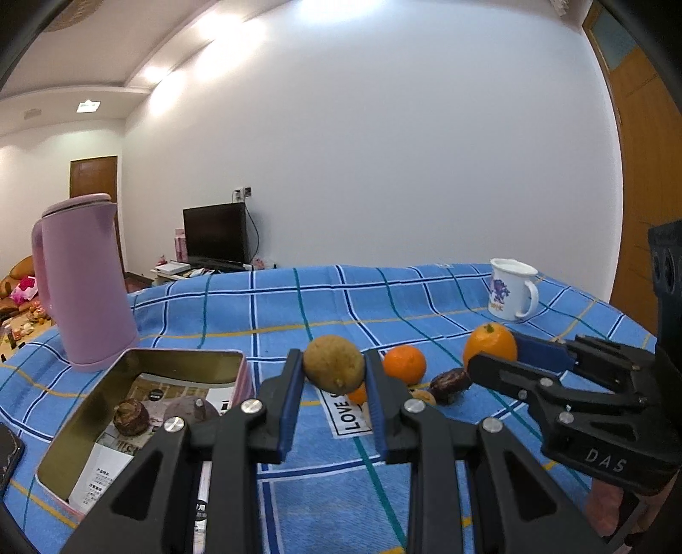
Question: If one sentence says the white mug at (512, 289) is not left of centre and another says the white mug at (512, 289) is not right of centre, which sentence is correct, the first or the second?
Answer: The first.

Question: Which way in the image would the kiwi at (332, 362) need to slide to cover the white mug at (512, 289), left or right?
Answer: Right.

Question: Suppose a sound pulse were emitted from the camera. Which would it hit sooner, the white mug at (512, 289) or the kiwi at (332, 362)?
Answer: The kiwi.

